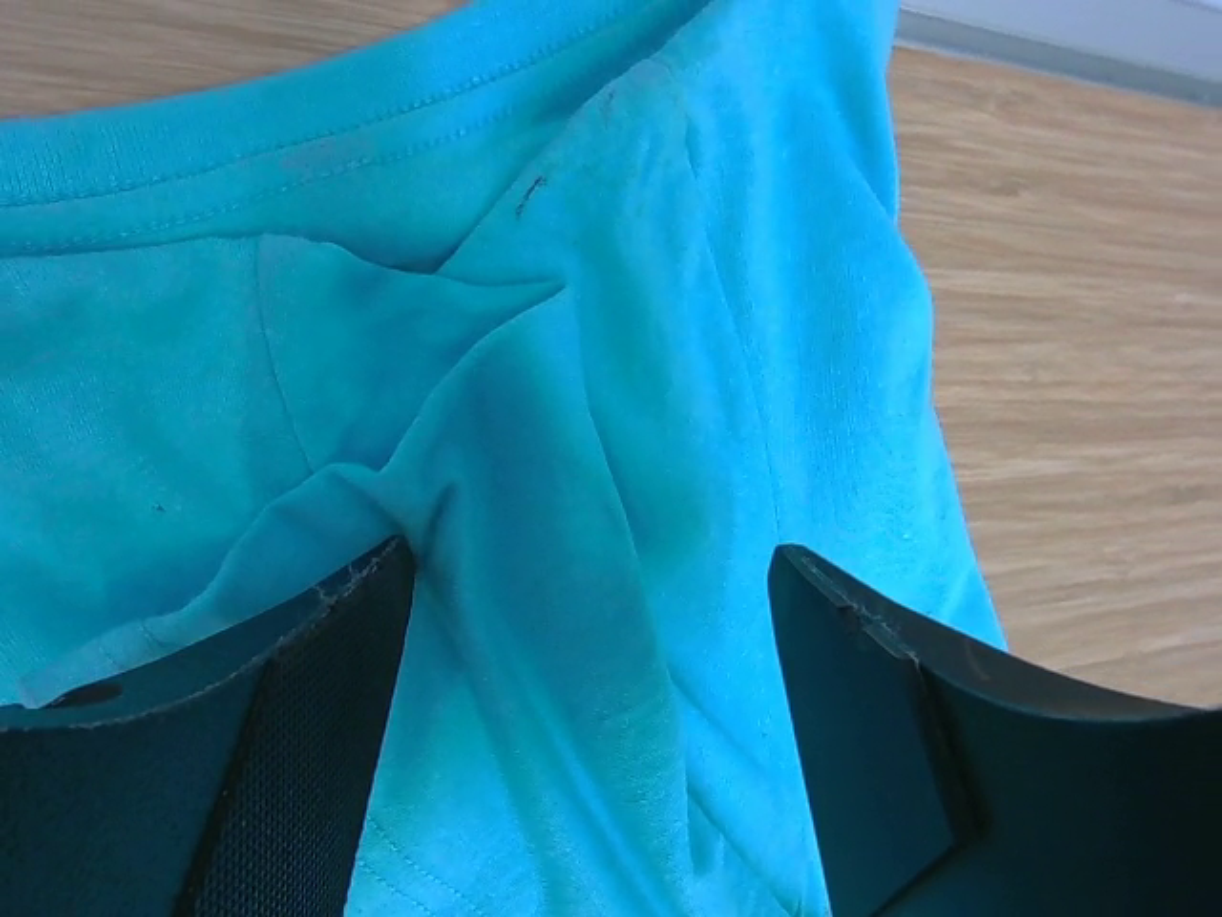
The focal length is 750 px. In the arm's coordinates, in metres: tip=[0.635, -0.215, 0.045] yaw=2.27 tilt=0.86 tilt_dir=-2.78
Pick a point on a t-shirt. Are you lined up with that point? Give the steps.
T-shirt: at (531, 287)
Where the gripper would land if lowered straight down: (594, 553)
Gap right in the image: about -0.011 m
Gap up in the image: about 0.052 m
Image right, in the arm's axes = (cos(yaw), sin(yaw)) = (cos(2.27), sin(2.27)) = (-0.644, 0.765)
Image up, in the arm's axes = (-sin(yaw), cos(yaw)) = (-0.765, -0.644)
Move = gap right * image right + gap up * image up = -0.011 * (-0.644, 0.765) + 0.052 * (-0.765, -0.644) = (-0.033, -0.042) m
New position = tip + move = (0.635, -0.215) + (-0.033, -0.042) = (0.602, -0.257) m
Distance to move = sqrt((-0.033)^2 + (-0.042)^2) = 0.053 m
Lined up (within 0.02 m)? 0.053 >= 0.02, so no
